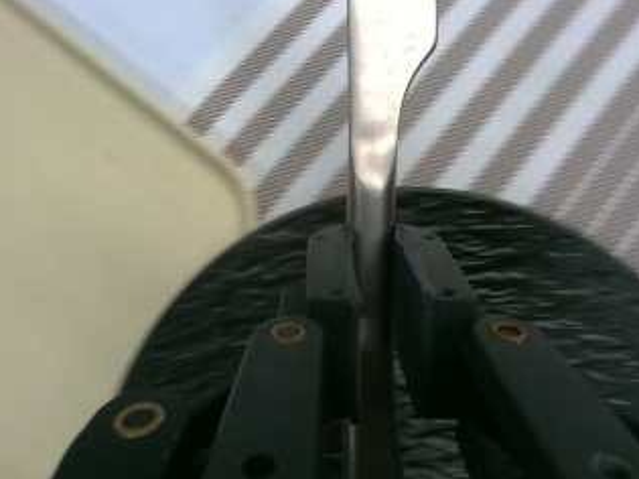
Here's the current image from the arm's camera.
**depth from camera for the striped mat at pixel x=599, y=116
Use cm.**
Somewhere near 17.7 cm.

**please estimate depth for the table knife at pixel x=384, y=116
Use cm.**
Around 9.4 cm.

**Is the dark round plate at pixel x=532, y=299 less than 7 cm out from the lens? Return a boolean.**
False

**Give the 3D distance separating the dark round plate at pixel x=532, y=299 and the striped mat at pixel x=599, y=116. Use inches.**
Approximately 3.4 in.

